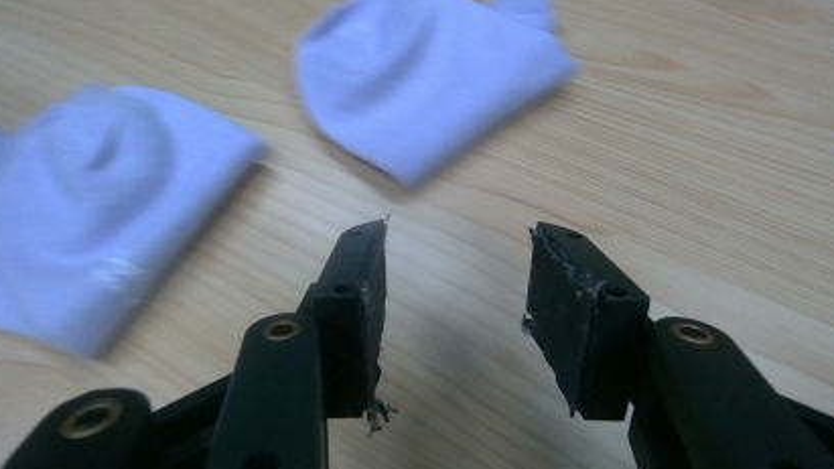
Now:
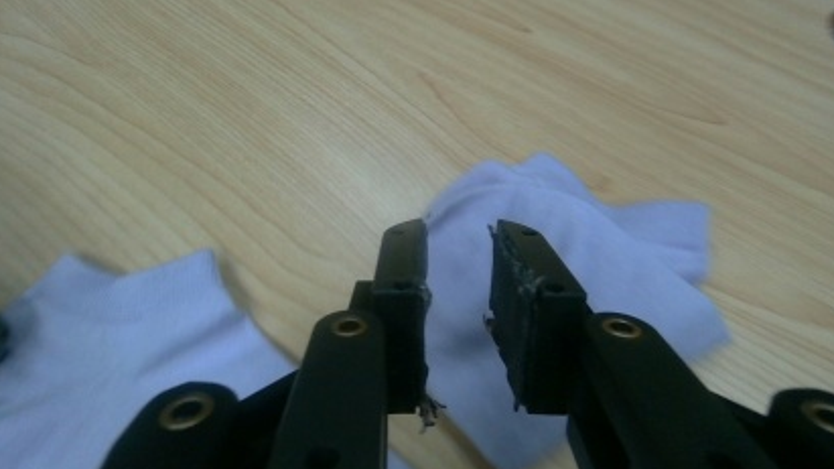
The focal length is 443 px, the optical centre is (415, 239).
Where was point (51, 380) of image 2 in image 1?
out of view
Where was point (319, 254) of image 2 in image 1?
[216, 73]
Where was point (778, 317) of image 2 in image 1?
[605, 62]
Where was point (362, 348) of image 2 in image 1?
on the gripper
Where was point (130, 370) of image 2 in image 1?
[47, 166]
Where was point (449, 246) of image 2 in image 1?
[328, 49]
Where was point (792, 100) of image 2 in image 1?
out of view
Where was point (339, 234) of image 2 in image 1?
[233, 58]
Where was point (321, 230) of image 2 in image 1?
[216, 57]
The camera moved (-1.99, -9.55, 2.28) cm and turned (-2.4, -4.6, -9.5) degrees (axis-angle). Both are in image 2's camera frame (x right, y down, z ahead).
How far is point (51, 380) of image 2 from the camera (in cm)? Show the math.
Match in image 1: out of view, so can't triangulate
Depth ≈ 14.0 cm
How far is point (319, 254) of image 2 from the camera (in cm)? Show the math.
Match in image 1: (216, 73)
Lens distortion: small
Without the rotation = (216, 73) rotated by (2.4, 4.6, 9.5) degrees = (285, 29)
Shift in y = 29 - 254 = -225 px
Pixels from centre = 29 - 239 = -210 px
Depth = (focal length × move down - pixels from centre × move ahead) / shift = (443 × (-9.55) - (-210) × 2.28) / (-225) = (-4230.65 - (-478.8)) / (-225) = -3751.85 / (-225) = 16.7 cm
